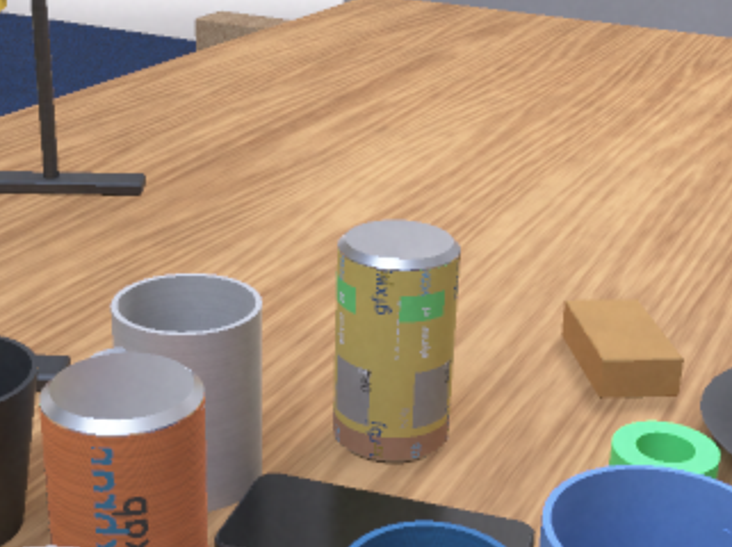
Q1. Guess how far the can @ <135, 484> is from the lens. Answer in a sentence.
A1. I'd say 48.0 cm.

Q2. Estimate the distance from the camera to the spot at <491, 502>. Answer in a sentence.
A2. The spot at <491, 502> sits about 64.7 cm away.

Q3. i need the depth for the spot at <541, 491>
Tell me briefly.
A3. Maybe 65.9 cm.

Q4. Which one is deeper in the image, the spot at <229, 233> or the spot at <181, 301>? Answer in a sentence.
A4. The spot at <229, 233> is the farther one.

